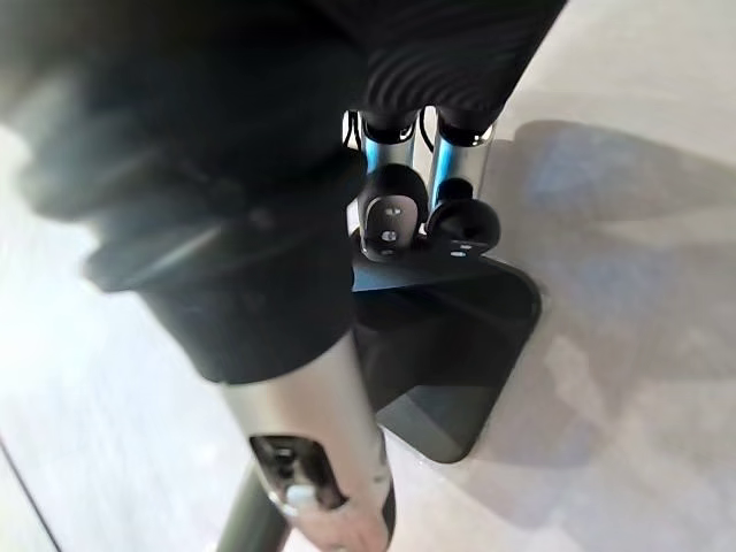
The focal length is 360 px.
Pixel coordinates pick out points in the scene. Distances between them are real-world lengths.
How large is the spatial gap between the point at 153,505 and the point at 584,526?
0.298 m

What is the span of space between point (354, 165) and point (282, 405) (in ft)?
0.145

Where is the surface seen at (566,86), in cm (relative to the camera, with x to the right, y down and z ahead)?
(9.0, -8.5, 15.1)

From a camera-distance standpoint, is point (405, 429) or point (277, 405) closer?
point (277, 405)

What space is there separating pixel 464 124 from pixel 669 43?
0.279 ft

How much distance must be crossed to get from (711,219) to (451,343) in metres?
0.100

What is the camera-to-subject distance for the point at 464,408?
0.164 metres

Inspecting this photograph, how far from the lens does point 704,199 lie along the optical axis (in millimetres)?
127

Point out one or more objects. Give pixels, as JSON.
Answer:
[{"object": "dark rod", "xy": [247, 523]}, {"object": "wall", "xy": [621, 104]}, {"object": "black bracket", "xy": [449, 345]}]

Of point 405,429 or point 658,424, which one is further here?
point 405,429

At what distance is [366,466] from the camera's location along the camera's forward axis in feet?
0.273

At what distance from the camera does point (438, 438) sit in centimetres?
17.1

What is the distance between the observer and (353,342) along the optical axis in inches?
2.86

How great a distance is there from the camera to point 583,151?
0.148 m

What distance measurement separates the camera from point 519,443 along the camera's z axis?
15.8 cm

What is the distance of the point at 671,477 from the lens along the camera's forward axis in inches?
5.14

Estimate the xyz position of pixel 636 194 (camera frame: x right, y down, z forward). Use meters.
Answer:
(0.109, -0.037, 0.138)

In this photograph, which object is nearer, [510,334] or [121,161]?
[121,161]
